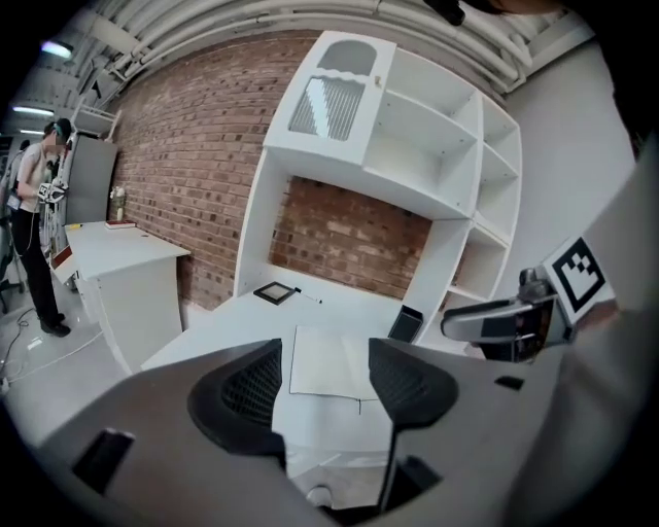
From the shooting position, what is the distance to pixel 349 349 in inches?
16.60

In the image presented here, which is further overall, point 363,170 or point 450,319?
point 363,170

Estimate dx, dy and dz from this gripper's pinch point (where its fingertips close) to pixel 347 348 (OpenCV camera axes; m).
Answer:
(0.049, 0.196, 0.313)

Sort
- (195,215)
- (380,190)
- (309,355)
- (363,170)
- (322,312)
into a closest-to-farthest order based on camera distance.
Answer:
(309,355) < (363,170) < (380,190) < (322,312) < (195,215)

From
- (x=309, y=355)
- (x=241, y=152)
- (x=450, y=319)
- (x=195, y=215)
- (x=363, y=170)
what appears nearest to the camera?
(x=450, y=319)

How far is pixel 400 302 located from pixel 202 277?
1173mm

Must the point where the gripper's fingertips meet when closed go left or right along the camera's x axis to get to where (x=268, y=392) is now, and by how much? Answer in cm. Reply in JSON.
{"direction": "left", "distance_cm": 4.3}

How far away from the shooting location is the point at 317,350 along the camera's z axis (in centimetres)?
38.4

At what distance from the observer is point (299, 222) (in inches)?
29.25

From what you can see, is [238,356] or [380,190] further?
[380,190]

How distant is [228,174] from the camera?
0.698 meters

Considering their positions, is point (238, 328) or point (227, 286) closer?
point (238, 328)

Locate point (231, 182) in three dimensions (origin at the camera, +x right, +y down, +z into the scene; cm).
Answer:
(-52.5, -44.1, 70.8)

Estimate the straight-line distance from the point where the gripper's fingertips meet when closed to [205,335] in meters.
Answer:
0.386

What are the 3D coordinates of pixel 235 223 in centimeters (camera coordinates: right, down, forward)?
(-50.2, -21.7, 75.6)

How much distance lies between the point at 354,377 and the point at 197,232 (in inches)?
42.37

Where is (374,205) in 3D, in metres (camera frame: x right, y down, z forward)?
(0.223, -0.284, 0.710)

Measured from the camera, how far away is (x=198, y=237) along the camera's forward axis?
2.557 ft

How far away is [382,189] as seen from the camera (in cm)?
51.0

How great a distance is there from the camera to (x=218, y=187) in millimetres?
715

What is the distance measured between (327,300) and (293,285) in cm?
17.3

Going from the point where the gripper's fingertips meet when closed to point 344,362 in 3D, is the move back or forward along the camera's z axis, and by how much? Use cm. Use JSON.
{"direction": "forward", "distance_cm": 25.4}

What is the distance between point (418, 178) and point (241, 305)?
898 millimetres

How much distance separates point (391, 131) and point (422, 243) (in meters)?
0.564

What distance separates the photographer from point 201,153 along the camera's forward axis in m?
0.668

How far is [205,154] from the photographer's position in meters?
0.670

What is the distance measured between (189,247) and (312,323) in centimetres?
92.5
